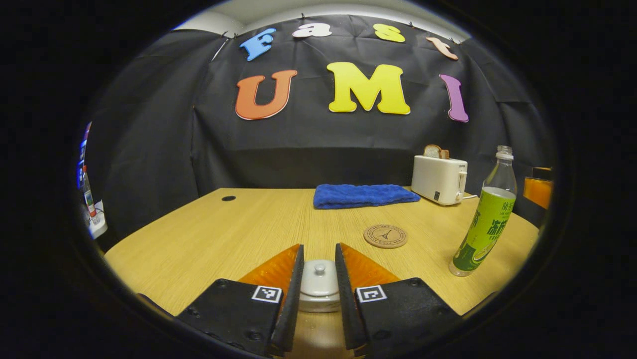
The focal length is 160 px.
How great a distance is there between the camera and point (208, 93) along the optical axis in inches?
22.44

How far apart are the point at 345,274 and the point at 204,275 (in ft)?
0.67

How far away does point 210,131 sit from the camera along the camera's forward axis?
1.998 ft

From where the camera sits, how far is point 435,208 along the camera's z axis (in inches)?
14.69

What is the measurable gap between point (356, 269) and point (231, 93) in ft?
2.87

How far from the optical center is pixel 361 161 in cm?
56.9

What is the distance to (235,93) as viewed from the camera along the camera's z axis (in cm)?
58.9

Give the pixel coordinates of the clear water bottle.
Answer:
[485,219]

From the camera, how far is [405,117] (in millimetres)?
514

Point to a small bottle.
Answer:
[88,197]

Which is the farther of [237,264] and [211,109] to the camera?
[211,109]

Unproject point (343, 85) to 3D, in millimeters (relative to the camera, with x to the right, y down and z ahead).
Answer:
(103, -441, 527)

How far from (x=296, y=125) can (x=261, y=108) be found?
0.637 feet

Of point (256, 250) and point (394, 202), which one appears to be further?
point (394, 202)

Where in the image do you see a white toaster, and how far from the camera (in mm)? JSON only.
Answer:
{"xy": [439, 178], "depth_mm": 377}

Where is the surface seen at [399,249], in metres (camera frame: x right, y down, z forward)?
(0.141, 0.133, 0.225)

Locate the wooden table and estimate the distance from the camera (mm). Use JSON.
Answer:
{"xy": [209, 244], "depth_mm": 225}

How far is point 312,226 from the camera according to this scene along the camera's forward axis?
33.0 cm

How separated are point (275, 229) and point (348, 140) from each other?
0.43m

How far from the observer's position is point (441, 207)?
0.37 m

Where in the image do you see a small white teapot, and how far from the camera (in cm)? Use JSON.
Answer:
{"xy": [319, 300], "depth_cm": 7.3}

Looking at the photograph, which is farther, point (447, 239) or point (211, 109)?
point (211, 109)

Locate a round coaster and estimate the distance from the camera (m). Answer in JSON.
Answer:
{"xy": [384, 236], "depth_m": 0.269}
